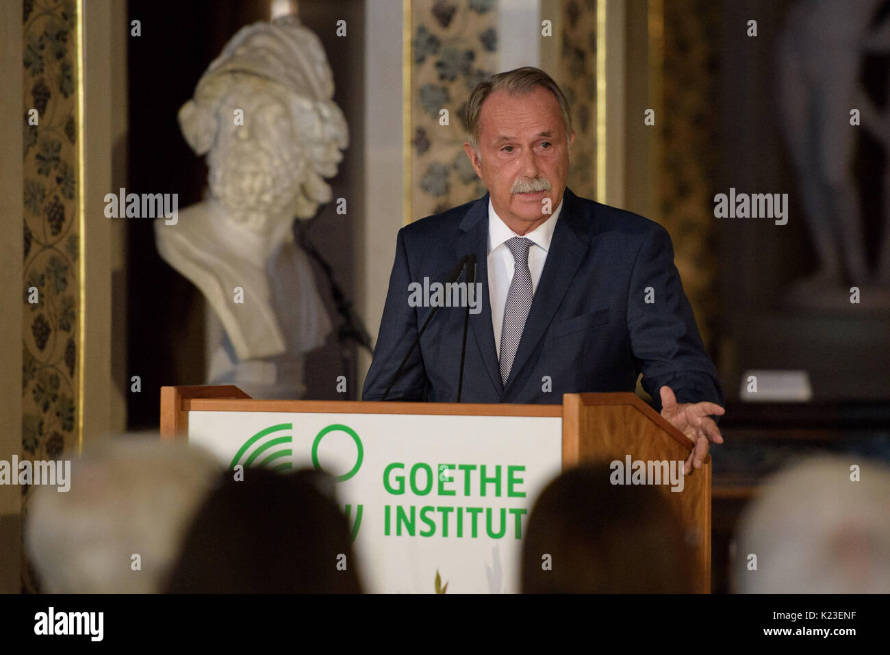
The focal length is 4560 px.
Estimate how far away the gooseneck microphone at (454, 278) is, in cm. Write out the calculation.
Edges: (469, 254), (385, 401)
True span parallel to the image plane ≈ 25.7 cm
Span in the image = √((469 − 385)² + (401 − 254)²) = 169 px
Depth = focal length × true span ÷ span in the image = 4560 × 25.7 ÷ 169 = 693.4 cm
